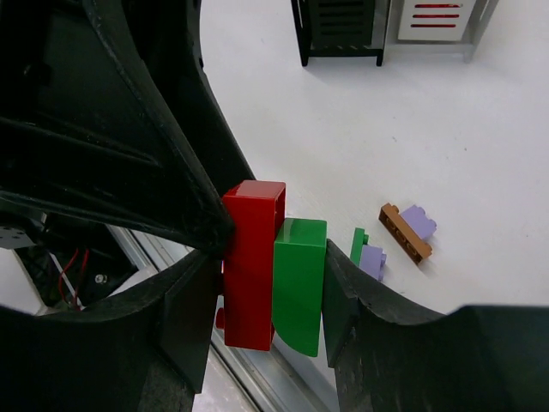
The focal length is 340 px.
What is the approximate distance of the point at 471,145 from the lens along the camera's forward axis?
1.236ft

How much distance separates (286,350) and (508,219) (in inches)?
10.25

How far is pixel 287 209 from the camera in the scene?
387mm

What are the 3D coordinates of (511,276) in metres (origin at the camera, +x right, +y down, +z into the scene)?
(0.219, 0.070, 0.317)

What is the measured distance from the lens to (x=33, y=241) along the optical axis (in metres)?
0.33

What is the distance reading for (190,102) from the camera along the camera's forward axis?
0.528 feet

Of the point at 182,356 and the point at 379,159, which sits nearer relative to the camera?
the point at 182,356

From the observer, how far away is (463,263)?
0.33m

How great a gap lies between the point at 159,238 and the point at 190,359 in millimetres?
331

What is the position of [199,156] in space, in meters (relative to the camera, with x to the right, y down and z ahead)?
(-0.041, -0.023, 0.165)

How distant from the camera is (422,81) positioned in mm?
422

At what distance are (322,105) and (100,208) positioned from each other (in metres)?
0.36

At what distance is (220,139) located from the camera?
164 millimetres

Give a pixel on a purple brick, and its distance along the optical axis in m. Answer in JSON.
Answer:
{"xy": [367, 253], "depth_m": 0.319}

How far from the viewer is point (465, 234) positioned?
0.34 metres

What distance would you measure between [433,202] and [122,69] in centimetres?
33.4

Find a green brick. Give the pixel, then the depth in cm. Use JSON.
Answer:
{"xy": [300, 283], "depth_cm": 12.4}

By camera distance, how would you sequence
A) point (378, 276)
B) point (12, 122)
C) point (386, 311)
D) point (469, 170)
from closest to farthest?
point (386, 311), point (12, 122), point (378, 276), point (469, 170)

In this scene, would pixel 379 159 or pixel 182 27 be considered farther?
pixel 379 159

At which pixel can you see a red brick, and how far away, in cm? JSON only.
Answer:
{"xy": [253, 266], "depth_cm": 12.7}
